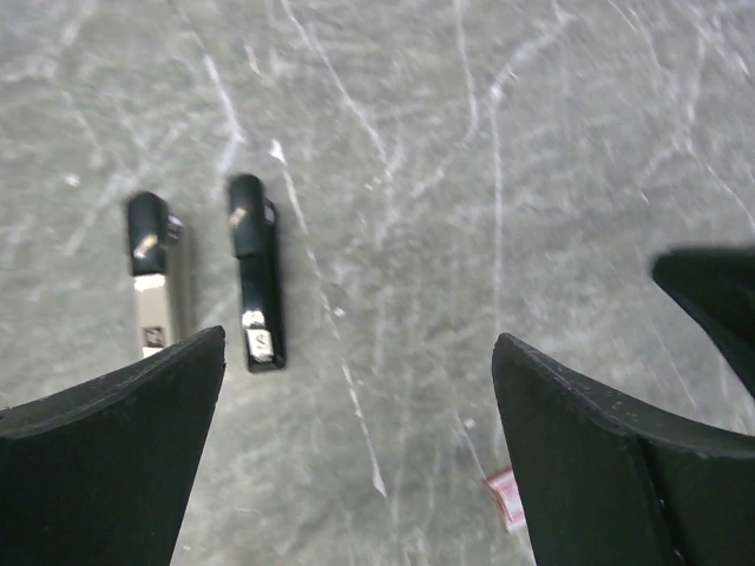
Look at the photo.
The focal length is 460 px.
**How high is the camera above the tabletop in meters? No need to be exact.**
The camera is 0.39 m above the tabletop.

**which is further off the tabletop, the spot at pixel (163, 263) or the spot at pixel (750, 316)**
Of the spot at pixel (163, 263) and the spot at pixel (750, 316), the spot at pixel (750, 316) is higher.

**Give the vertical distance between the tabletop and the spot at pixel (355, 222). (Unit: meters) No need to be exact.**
Measured up from the tabletop, the spot at pixel (355, 222) is at 0.00 m.

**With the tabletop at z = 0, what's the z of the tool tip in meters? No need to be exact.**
The fingertips are 0.24 m off the tabletop.

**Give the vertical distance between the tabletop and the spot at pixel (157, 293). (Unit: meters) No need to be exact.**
The spot at pixel (157, 293) is 0.05 m above the tabletop.

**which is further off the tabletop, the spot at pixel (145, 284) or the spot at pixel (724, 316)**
The one that's higher is the spot at pixel (724, 316).

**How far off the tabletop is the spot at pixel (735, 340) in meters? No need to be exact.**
Relative to the tabletop, the height of the spot at pixel (735, 340) is 0.25 m.

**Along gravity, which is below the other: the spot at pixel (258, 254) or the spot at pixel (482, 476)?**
The one that's lower is the spot at pixel (482, 476).

